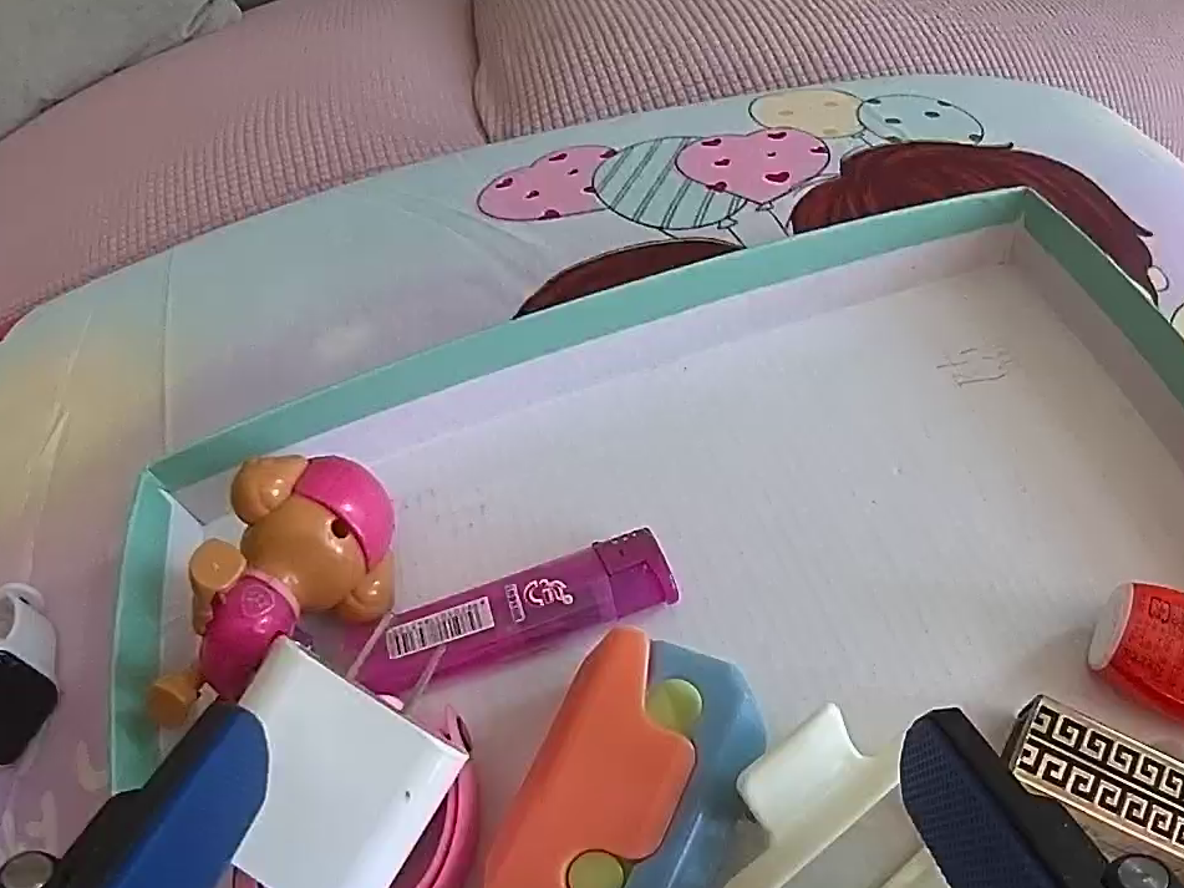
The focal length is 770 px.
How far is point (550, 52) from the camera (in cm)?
43.3
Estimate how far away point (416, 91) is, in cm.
44.7
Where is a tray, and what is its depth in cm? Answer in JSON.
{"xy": [899, 442], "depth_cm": 19.3}
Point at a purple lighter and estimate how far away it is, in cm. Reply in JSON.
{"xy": [623, 577], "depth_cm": 17.3}
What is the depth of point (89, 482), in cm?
24.7
